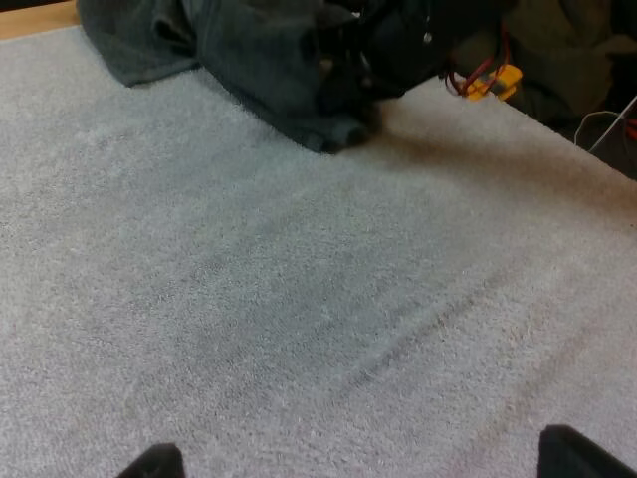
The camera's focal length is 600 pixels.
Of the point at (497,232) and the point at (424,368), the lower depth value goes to the point at (424,368).
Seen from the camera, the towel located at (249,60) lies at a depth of 53 centimetres.
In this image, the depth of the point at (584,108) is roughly 109 centimetres.
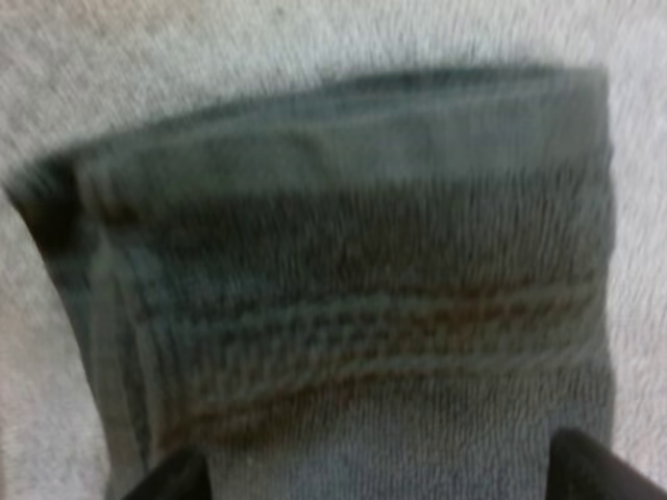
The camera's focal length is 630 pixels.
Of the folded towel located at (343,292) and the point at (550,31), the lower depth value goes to the folded towel located at (343,292).
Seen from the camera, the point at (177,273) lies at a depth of 13 centimetres.
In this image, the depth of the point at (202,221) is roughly 13 centimetres.
